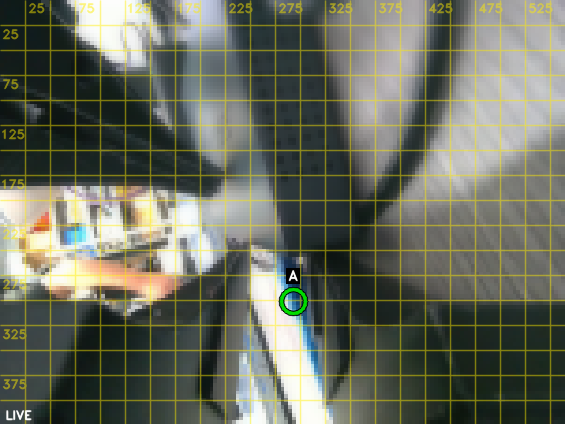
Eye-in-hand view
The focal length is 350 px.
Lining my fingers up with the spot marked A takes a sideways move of 0.7 centimetres to the right.
